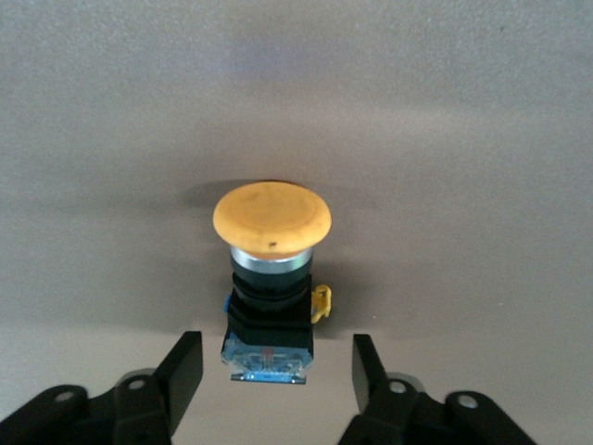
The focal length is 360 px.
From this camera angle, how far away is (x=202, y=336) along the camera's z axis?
17.9 cm

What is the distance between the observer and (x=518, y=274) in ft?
0.506

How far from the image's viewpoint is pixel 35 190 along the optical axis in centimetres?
14.1

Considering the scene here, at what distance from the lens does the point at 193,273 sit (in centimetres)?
15.9

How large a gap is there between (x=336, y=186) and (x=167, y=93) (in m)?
0.068

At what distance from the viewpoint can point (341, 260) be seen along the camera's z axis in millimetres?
153

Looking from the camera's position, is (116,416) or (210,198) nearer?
(116,416)

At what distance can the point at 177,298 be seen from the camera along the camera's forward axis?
0.167 meters

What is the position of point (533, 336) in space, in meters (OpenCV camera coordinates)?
(0.113, 0.053, 0.172)

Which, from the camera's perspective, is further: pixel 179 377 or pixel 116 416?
pixel 179 377

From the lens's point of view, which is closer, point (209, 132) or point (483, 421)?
point (483, 421)

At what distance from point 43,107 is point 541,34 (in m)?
0.165

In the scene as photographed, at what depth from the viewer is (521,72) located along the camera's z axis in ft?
0.374

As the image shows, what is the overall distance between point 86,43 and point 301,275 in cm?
10.3

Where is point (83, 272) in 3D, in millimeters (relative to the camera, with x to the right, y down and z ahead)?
(-97, 21, 161)

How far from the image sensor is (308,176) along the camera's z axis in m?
0.134

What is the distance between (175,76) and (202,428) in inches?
8.03

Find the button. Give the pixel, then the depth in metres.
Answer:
[271, 278], 0.119 metres
